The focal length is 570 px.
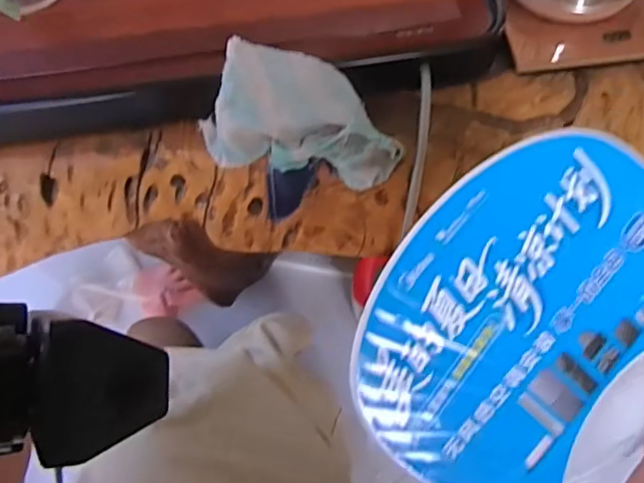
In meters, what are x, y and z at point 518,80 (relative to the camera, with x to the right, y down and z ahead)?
(0.191, -0.156, 0.552)

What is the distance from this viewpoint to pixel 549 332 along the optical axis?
1.109 ft

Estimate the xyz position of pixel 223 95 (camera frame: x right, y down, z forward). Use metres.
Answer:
(-0.082, -0.122, 0.480)

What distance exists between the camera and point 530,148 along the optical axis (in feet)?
1.099

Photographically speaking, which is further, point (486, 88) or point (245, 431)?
point (486, 88)

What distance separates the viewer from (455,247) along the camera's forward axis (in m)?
0.331

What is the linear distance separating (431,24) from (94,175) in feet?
1.151

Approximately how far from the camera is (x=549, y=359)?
0.339 m

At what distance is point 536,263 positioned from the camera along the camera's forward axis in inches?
13.28

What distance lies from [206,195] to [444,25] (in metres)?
0.287

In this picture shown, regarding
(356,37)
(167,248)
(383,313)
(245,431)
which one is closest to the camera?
(383,313)

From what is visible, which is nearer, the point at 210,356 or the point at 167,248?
the point at 210,356

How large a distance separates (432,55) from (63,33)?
1.164 feet

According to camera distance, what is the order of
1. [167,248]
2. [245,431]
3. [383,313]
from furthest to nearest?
[167,248] > [245,431] > [383,313]

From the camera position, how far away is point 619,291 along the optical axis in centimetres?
34.6

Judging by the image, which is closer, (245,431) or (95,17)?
(245,431)

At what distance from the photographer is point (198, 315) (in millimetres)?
1049

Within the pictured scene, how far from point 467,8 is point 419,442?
0.404 meters

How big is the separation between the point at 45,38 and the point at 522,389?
1.717ft

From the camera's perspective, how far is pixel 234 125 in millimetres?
494

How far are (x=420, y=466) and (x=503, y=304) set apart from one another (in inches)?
4.23

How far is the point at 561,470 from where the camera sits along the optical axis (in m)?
0.342

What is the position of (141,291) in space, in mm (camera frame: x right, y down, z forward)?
(-344, 95, 1084)
